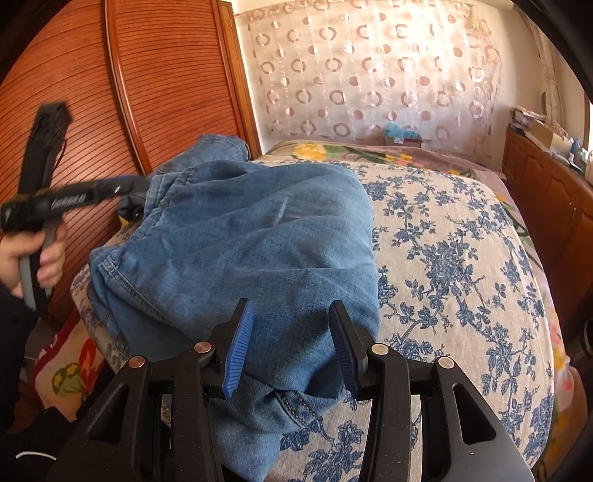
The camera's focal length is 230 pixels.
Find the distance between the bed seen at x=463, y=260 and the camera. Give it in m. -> 0.197 m
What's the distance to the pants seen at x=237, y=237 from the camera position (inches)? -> 7.4 in
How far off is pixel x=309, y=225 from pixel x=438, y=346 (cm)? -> 14.5 cm
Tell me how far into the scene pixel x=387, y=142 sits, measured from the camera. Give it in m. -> 1.588 m
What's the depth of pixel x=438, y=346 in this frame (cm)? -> 14.0 cm
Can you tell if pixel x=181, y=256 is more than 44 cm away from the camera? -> No
